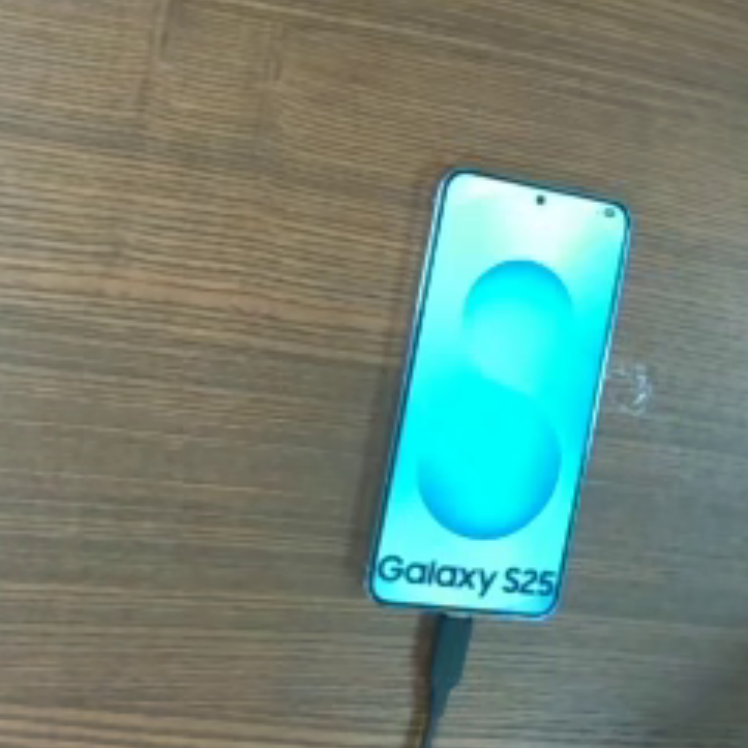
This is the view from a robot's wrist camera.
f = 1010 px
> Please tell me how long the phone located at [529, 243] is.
14.5cm.
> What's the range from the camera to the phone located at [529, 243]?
34.0cm.
